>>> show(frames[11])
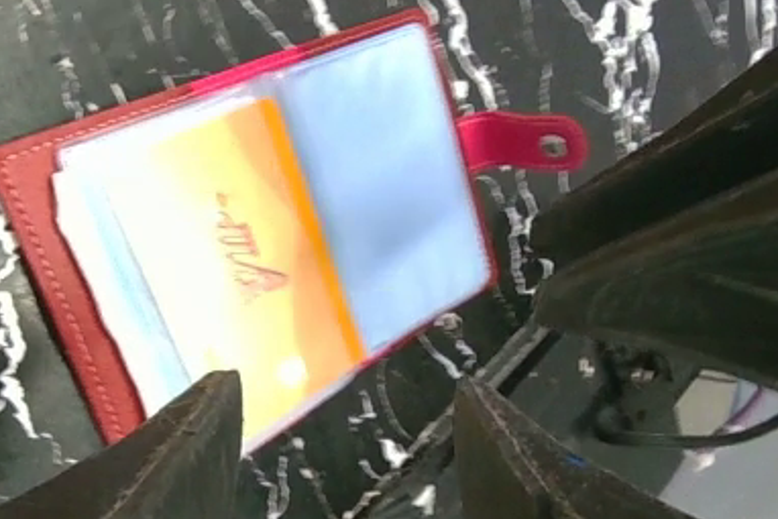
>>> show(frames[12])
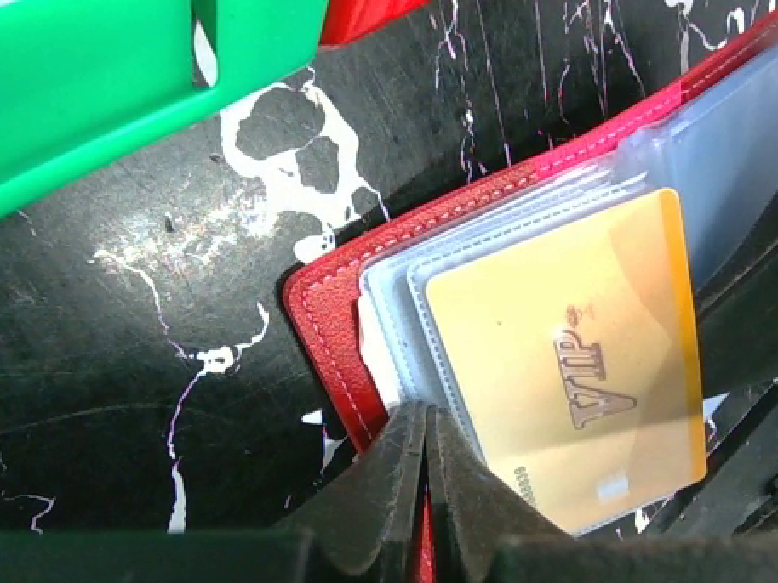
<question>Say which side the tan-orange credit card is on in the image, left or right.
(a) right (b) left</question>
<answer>(a)</answer>
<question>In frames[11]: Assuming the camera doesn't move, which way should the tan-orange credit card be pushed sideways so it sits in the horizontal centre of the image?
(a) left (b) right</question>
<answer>(b)</answer>
